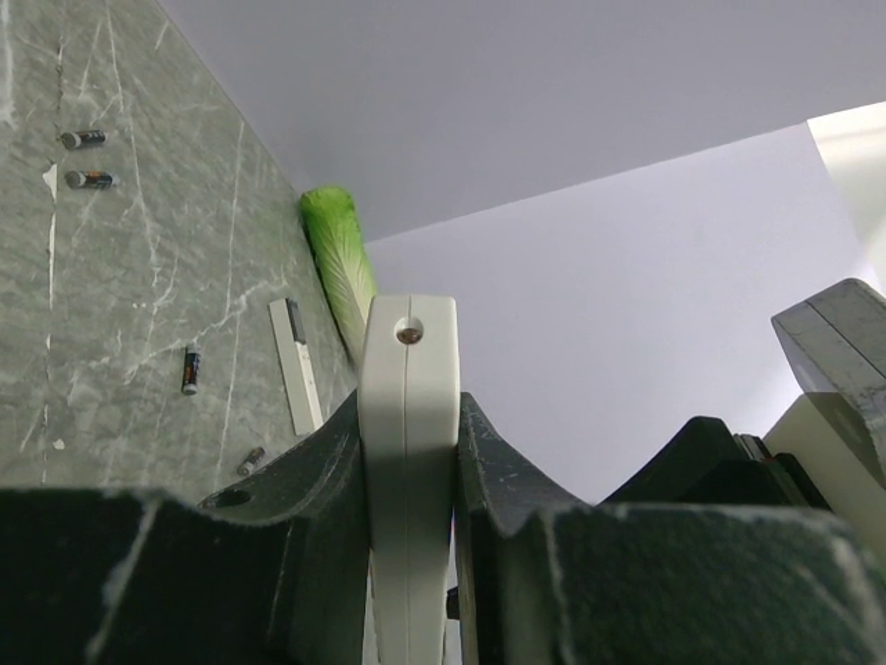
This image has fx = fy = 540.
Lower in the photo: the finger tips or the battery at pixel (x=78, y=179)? In the photo, the finger tips appear lower than the battery at pixel (x=78, y=179).
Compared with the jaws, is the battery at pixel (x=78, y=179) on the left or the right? Left for the battery at pixel (x=78, y=179).
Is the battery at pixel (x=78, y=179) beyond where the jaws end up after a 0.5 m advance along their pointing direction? No
